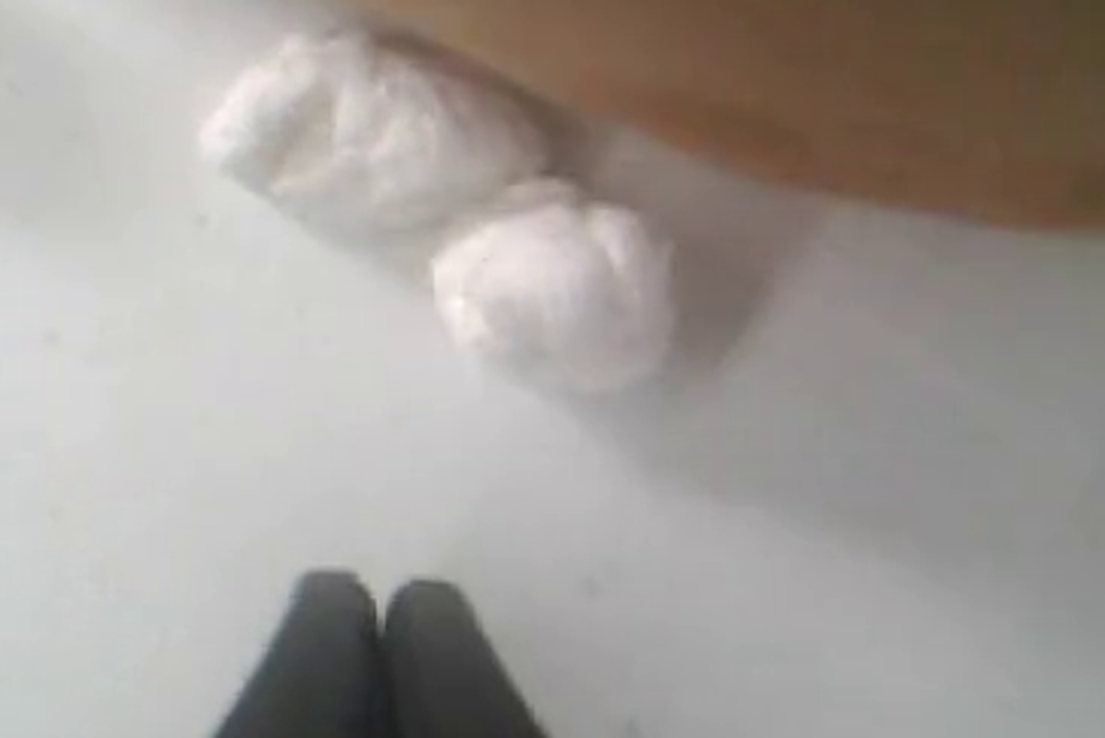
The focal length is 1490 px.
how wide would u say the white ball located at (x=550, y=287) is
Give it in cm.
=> 2.0 centimetres
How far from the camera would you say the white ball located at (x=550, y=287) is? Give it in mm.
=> 120 millimetres
